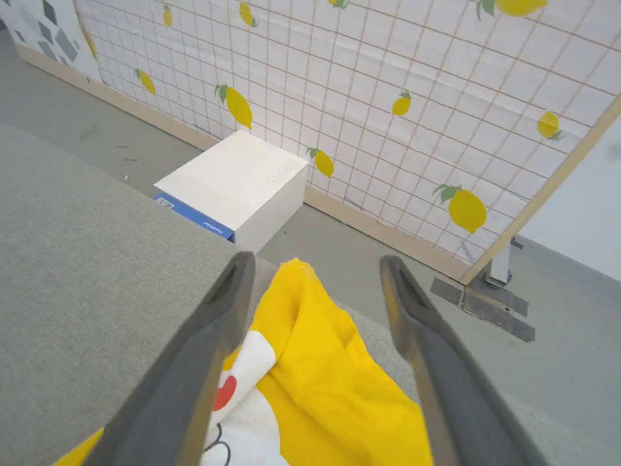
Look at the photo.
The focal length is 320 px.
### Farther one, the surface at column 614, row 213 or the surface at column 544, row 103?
surface at column 614, row 213

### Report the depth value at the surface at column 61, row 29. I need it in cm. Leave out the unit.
94.8

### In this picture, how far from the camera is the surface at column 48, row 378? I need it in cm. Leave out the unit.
21.5

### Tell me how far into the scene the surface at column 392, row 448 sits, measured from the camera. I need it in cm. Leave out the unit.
20.9

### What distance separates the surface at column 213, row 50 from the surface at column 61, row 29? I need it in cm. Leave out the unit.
64.4

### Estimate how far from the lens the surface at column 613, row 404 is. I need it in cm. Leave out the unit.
66.9

